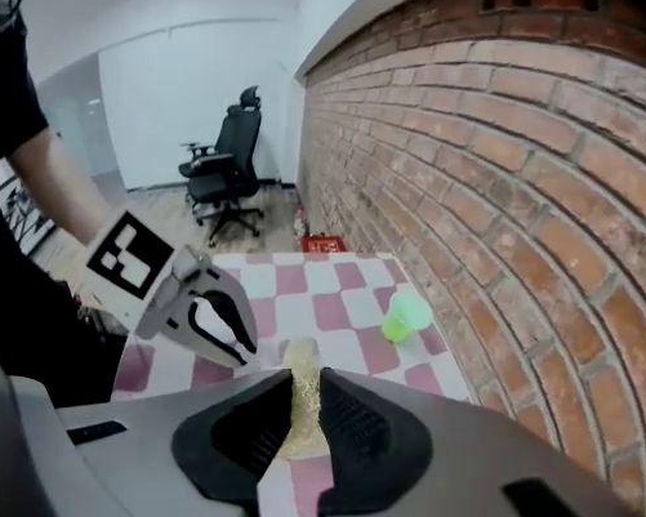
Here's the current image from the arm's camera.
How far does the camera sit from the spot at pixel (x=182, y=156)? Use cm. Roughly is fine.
Around 216 cm
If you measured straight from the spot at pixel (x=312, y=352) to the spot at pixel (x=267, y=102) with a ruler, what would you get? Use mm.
Around 2781 mm
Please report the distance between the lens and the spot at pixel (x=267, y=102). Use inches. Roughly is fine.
Around 78 in
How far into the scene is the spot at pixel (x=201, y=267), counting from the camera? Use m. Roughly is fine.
Around 0.18 m
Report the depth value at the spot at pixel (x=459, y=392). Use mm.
Around 273 mm
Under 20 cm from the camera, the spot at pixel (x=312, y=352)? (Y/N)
Y
